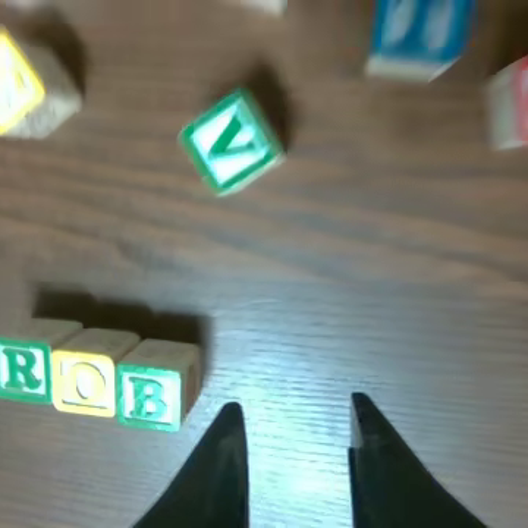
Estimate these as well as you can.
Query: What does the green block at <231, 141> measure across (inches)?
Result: 1.3 inches.
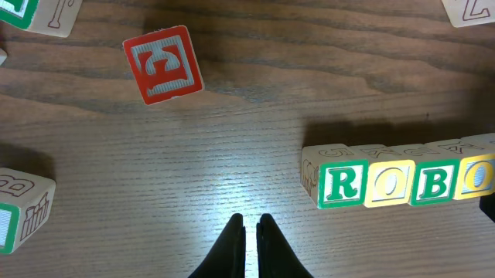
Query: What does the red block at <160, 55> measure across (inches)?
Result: 1.1 inches.
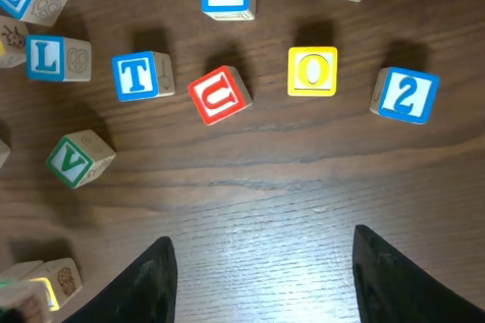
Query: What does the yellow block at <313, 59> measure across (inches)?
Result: 1.1 inches.
